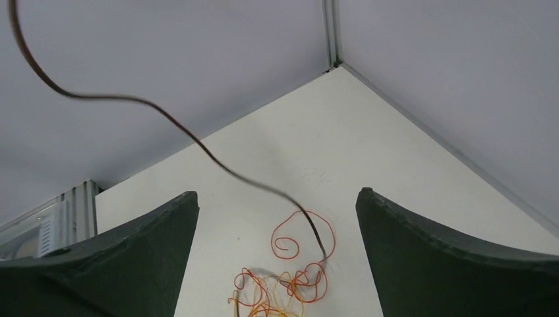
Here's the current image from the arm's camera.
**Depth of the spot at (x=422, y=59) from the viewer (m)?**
0.52 metres

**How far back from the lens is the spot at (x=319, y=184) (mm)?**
566 millimetres

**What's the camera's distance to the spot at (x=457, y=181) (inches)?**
20 inches

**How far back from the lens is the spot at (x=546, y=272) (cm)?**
4 centimetres

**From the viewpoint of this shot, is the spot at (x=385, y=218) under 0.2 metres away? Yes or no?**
yes

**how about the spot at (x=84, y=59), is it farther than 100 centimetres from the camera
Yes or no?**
no

